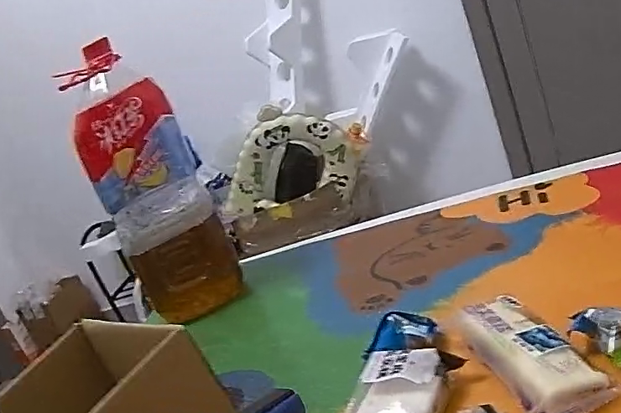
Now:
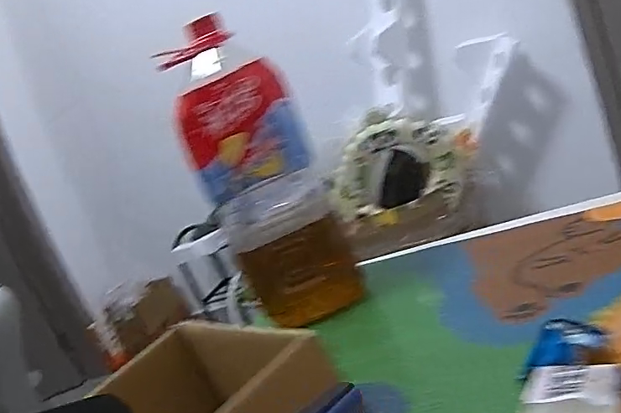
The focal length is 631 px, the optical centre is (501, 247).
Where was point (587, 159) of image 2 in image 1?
[478, 150]
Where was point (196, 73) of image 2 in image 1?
[92, 91]
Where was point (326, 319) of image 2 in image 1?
[209, 314]
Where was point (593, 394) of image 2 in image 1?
[414, 374]
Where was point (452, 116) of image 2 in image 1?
[345, 110]
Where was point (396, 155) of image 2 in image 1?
[291, 149]
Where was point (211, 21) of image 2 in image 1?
[103, 45]
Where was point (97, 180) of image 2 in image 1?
[6, 181]
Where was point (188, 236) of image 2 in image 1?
[94, 234]
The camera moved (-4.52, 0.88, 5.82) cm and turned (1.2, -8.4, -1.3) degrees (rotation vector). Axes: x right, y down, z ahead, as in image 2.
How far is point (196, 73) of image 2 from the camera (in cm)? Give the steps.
In image 1: (92, 91)
Lens distortion: too large to triangulate
Depth: about 48.3 cm
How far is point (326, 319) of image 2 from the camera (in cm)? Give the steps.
In image 1: (209, 314)
Lens distortion: too large to triangulate
Depth: about 56.4 cm
